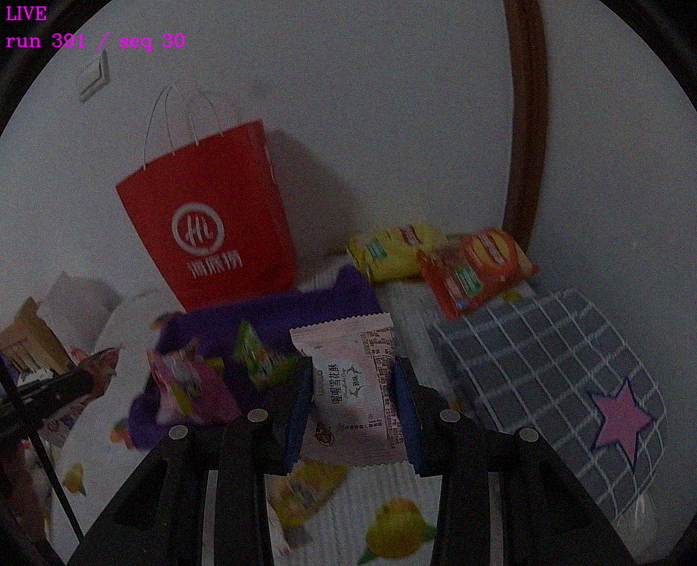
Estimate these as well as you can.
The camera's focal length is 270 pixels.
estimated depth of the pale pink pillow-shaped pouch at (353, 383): 0.11 m
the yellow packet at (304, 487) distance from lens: 0.20 m
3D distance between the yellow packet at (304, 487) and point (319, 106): 0.50 m
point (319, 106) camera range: 0.34 m
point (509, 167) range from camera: 0.45 m
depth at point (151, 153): 0.32 m
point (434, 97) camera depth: 0.35 m
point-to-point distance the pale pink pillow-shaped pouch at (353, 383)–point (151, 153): 0.51 m
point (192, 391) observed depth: 0.22 m
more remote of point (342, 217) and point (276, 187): point (342, 217)
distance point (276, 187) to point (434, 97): 0.31 m
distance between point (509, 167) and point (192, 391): 0.65 m
